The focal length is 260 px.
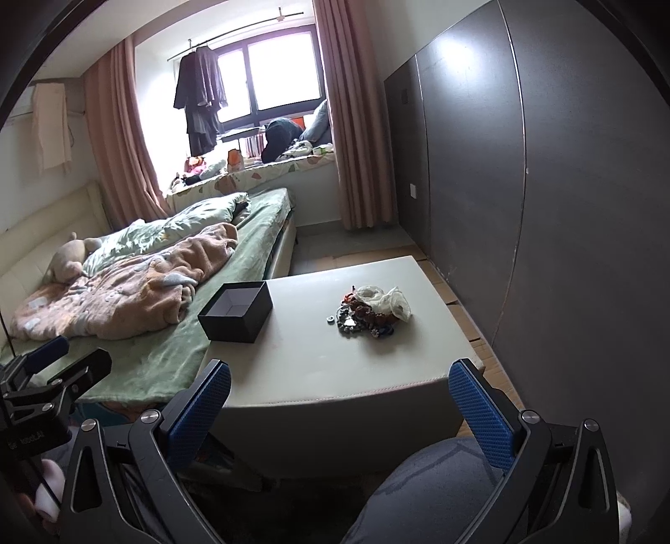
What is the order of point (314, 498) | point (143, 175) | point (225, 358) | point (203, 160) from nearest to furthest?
1. point (225, 358)
2. point (314, 498)
3. point (143, 175)
4. point (203, 160)

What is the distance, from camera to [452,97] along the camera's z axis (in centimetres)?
71.8

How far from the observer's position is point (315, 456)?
0.400m

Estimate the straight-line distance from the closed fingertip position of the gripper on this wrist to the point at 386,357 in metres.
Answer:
0.248

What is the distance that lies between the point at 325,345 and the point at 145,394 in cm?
34.3

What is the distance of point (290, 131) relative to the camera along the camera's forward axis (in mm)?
1988

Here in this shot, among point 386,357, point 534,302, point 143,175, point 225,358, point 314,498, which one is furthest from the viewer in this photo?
point 143,175

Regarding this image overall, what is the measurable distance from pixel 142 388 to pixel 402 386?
0.448 meters

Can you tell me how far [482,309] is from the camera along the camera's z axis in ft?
2.928

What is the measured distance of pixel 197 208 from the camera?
3.675 ft

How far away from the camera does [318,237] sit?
2.006m

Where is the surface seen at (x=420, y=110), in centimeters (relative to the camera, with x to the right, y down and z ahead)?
(41.8, -90.9, 104.1)

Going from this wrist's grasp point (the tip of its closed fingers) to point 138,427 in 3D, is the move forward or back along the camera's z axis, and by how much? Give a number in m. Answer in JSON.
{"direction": "back", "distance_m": 0.076}

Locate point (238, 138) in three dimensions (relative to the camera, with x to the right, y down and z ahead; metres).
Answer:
(-0.807, -1.207, 1.717)

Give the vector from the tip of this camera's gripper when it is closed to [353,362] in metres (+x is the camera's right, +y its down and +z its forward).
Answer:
(0.020, 0.070, 0.232)

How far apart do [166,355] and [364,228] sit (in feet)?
5.926

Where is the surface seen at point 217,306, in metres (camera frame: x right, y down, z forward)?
(-0.242, 0.037, 0.479)

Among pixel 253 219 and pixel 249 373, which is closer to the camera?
pixel 249 373

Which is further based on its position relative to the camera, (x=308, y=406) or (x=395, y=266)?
(x=395, y=266)

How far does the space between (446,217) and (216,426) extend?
1.183 meters

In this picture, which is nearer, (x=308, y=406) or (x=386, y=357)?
(x=308, y=406)

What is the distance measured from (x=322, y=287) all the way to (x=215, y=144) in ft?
7.887

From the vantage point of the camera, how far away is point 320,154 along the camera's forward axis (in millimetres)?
1759

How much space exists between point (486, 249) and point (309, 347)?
0.736m

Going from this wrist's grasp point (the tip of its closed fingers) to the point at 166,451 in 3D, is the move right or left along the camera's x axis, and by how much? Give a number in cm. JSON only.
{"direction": "left", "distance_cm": 5.3}

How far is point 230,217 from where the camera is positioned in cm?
105.2

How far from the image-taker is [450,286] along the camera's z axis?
1.200 m
